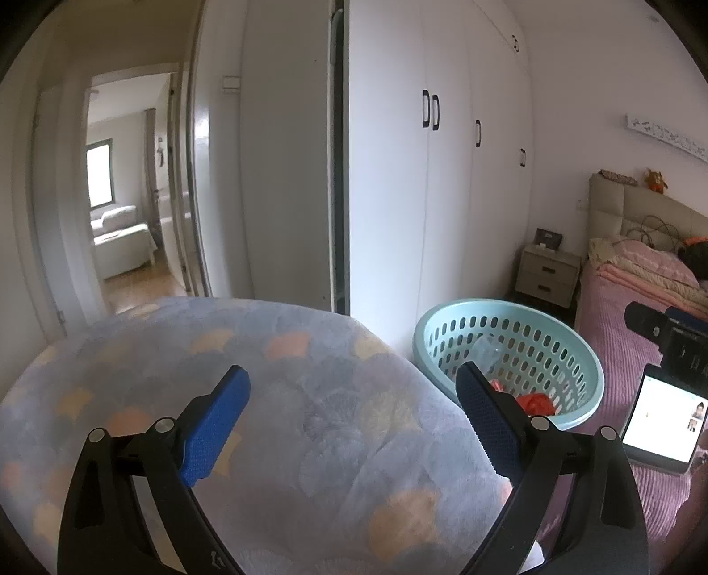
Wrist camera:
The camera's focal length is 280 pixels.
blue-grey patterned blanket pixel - (264, 399)
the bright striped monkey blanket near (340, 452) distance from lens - not visible
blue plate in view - no
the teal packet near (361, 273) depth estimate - not in frame
